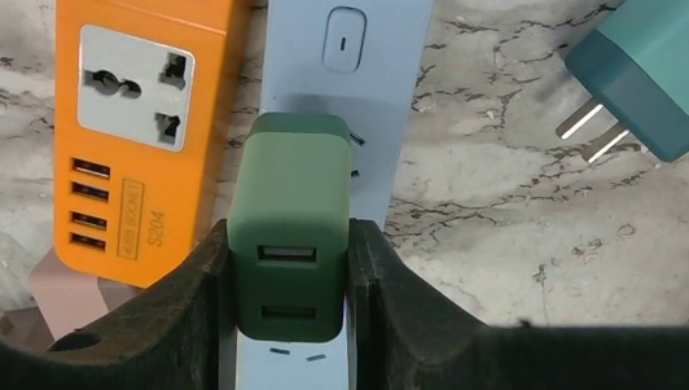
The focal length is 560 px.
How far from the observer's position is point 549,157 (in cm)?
20.0

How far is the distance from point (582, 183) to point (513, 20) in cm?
6.7

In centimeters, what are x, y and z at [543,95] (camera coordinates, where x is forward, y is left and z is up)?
(18.7, -6.6, 3.3)

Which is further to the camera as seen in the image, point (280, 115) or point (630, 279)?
point (630, 279)

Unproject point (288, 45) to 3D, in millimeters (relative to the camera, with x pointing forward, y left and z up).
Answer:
(154, 16, 42)

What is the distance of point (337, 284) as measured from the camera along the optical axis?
12.3 centimetres

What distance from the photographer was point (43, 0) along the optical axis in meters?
0.178

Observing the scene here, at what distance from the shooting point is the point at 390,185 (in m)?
0.176

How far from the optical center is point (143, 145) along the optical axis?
172mm

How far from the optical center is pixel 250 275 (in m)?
0.121

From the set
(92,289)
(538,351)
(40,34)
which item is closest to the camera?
(538,351)

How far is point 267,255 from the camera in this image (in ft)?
0.399

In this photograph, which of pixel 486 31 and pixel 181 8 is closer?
pixel 181 8

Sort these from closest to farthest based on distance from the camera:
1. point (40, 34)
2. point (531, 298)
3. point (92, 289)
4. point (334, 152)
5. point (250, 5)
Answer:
1. point (334, 152)
2. point (250, 5)
3. point (40, 34)
4. point (92, 289)
5. point (531, 298)

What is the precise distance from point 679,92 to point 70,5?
170 mm

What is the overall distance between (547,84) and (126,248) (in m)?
0.153

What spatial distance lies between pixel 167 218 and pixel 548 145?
0.435ft

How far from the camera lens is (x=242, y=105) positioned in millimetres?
191

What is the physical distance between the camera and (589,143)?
19.6 centimetres

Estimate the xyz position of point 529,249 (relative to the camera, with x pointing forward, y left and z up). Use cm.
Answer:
(22.2, -7.1, -2.1)

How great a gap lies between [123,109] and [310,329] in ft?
0.291

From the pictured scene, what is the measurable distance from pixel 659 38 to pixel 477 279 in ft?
0.380
